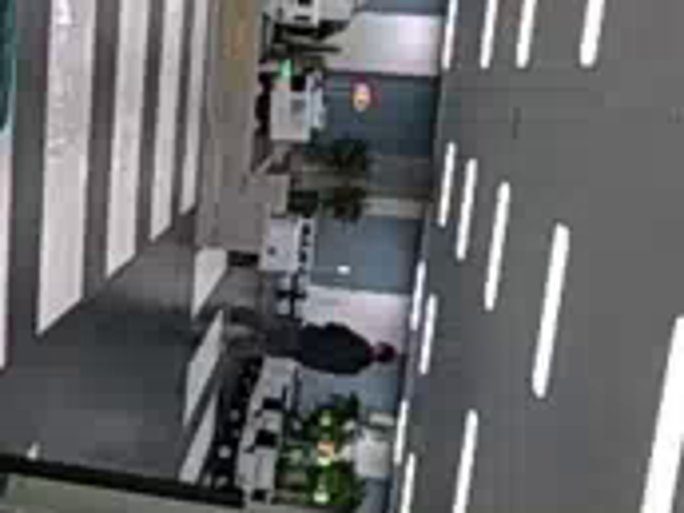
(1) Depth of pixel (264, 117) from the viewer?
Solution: 9.15 meters
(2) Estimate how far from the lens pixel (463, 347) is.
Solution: 9.92 meters
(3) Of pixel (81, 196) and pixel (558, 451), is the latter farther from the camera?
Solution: yes
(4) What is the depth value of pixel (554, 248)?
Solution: 6.75 meters
